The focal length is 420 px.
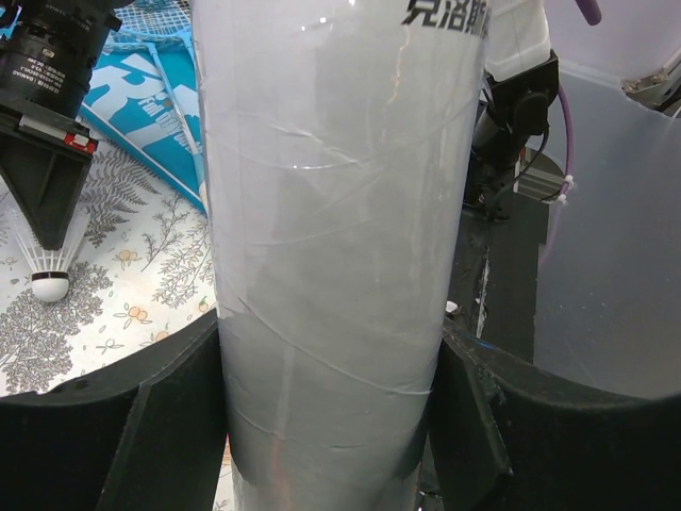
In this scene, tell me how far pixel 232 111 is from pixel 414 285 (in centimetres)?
5.0

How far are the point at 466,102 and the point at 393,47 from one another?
2.0 cm

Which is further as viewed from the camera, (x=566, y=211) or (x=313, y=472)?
(x=566, y=211)

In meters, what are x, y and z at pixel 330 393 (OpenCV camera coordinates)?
(0.000, 0.030, 0.093)

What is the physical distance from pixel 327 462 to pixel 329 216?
0.061m

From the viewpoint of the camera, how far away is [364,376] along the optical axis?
0.092m

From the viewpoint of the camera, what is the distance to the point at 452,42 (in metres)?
0.072

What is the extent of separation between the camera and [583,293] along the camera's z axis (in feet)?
1.439

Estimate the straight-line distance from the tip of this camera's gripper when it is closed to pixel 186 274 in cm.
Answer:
27.3

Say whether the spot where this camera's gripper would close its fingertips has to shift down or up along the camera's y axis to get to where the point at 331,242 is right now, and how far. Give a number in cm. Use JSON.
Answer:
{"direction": "up", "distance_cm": 2.1}

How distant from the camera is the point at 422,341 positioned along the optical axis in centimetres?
9.8

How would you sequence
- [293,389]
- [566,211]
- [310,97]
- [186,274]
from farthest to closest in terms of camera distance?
[566,211]
[186,274]
[293,389]
[310,97]

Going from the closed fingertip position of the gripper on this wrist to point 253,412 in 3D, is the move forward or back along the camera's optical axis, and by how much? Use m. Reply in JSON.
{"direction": "back", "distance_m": 0.047}

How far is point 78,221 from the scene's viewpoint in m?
0.389

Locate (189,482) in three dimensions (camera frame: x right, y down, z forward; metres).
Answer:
(-0.033, 0.052, 0.096)

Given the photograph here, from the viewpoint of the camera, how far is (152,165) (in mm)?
435

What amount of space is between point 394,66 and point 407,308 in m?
0.047

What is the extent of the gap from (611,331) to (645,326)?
4.3cm

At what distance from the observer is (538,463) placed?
61mm

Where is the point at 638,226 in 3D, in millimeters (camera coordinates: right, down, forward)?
(374, -40, 503)

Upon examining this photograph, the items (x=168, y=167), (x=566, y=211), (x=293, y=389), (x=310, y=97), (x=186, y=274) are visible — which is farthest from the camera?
(x=566, y=211)

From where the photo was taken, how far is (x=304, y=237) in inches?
3.16

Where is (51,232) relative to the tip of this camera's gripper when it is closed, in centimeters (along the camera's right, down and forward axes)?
(-22.9, -4.0, 19.0)

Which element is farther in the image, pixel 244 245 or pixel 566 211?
pixel 566 211

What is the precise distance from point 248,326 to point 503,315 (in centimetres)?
36.8

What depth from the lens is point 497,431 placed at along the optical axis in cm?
7.6

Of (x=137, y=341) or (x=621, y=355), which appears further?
(x=621, y=355)
